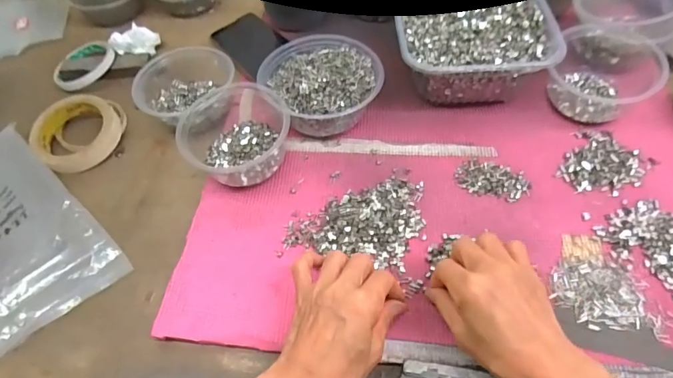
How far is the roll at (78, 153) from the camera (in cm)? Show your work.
Edge pixels: (30, 132), (124, 132)
Real size ≈ 11.4 cm
Size in the image = 124 - 30 = 94 px
Focal length ≈ 430 px
Distance = focal length * real size / size in the image = 430 * 11.4 / 94 = 52.1 cm
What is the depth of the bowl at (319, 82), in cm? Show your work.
Edge pixels: (255, 80), (384, 80)
Real size ≈ 15.2 cm
Size in the image = 384 - 255 = 129 px
Distance = focal length * real size / size in the image = 430 * 15.2 / 129 = 50.7 cm
